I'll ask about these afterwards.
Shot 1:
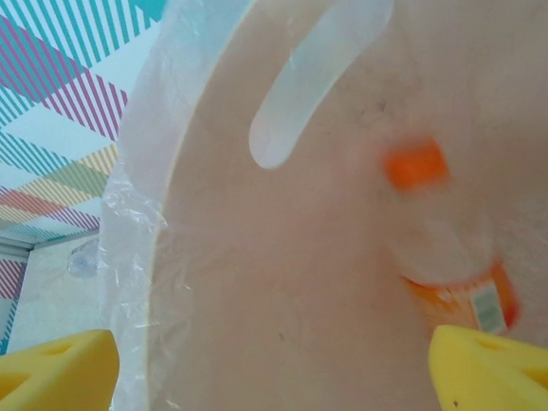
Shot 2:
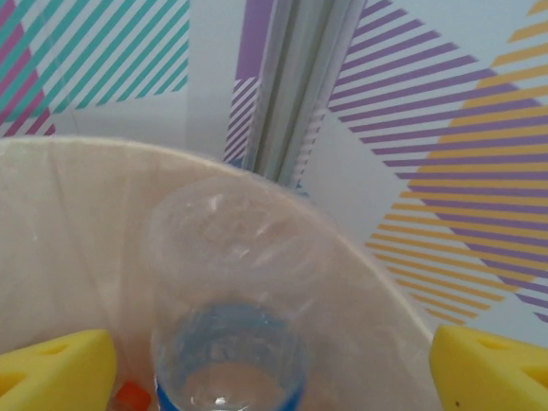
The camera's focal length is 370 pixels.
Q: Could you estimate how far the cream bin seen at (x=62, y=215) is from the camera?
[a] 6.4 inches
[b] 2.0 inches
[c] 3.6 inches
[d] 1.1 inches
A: [a]
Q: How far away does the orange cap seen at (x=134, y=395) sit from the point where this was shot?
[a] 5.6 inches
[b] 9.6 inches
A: [b]
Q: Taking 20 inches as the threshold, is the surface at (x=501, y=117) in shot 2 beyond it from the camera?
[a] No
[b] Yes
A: [a]
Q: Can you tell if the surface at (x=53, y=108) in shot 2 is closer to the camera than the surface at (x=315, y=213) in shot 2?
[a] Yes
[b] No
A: [b]
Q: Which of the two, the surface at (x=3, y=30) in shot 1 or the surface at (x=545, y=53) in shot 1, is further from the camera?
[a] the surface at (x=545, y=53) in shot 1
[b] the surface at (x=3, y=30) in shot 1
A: [b]
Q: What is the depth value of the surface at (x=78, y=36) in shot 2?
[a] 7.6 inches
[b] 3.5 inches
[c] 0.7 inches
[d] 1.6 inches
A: [a]
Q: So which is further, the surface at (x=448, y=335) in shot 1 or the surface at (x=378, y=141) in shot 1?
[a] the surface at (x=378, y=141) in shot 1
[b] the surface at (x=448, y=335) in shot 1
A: [a]
